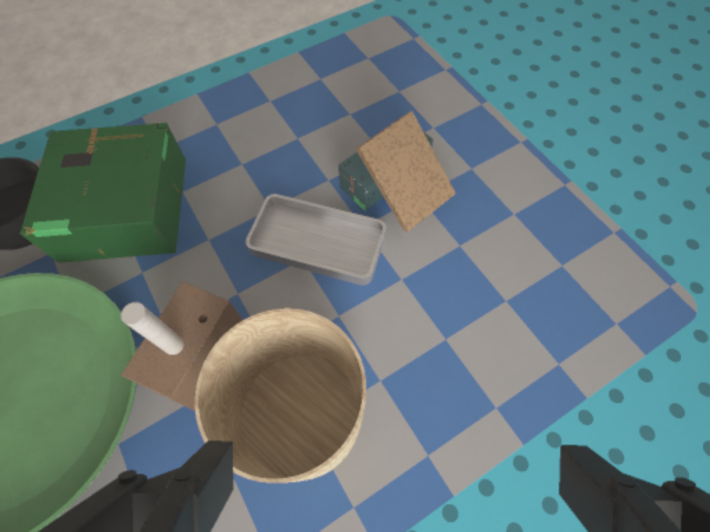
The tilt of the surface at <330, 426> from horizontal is 0°.
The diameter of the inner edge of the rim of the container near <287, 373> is 8.1 centimeters.
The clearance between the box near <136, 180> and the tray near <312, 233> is 5.7 centimeters.
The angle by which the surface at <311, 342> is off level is 88°.
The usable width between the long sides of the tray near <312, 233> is 4.7 centimeters.
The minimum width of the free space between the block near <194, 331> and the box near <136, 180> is 6.1 centimeters.
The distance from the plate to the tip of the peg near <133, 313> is 5.2 centimeters.
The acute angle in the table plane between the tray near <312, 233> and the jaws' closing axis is 16°.
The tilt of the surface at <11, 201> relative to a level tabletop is 0°.
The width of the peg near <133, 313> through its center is 1.1 centimeters.
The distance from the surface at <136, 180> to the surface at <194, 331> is 13.7 centimeters.
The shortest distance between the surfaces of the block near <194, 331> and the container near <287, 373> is 1.8 centimeters.
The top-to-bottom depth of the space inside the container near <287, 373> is 7.8 centimeters.
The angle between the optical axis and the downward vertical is 27°.
